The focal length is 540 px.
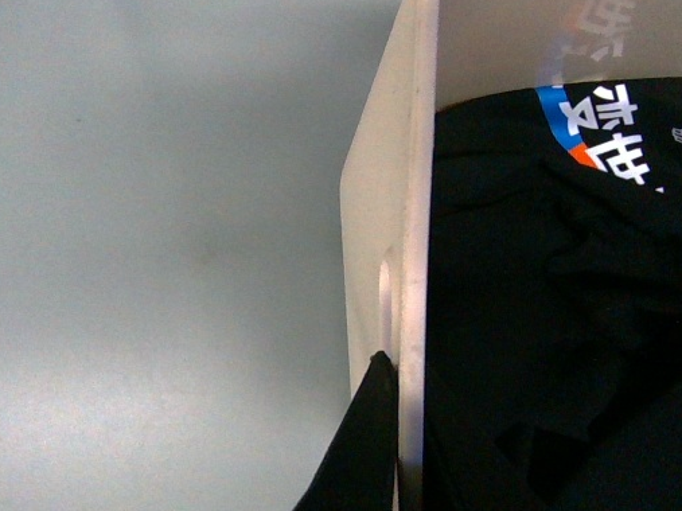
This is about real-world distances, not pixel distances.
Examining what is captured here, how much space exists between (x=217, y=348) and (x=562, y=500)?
7.69 inches

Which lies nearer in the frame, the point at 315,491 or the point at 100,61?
the point at 315,491

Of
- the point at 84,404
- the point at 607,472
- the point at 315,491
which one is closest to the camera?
the point at 315,491

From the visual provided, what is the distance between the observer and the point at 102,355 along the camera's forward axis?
0.990ft

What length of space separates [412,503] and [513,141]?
0.23 metres

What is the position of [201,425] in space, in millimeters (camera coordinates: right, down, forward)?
(-80, 97, 302)

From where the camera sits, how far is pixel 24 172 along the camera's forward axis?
0.31 metres

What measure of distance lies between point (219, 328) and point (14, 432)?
127 millimetres

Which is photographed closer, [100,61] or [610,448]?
[610,448]

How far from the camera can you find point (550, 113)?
277 mm

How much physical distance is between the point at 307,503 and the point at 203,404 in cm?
25.7

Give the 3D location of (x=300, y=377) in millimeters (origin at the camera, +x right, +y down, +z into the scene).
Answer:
(-23, 70, 308)

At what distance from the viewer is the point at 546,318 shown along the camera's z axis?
270mm

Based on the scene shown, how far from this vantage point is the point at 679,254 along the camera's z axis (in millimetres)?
272

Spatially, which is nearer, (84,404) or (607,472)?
(607,472)

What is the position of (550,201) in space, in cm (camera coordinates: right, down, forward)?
(10.8, -2.8, 27.7)

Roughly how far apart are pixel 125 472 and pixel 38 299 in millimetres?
110

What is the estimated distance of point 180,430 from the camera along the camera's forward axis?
11.85 inches

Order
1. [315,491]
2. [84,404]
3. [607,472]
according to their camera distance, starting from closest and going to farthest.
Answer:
[315,491] < [607,472] < [84,404]

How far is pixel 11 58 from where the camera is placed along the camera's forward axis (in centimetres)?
31.4

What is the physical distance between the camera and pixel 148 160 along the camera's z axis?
313 millimetres

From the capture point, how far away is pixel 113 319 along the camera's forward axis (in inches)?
11.97

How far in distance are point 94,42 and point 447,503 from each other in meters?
0.34
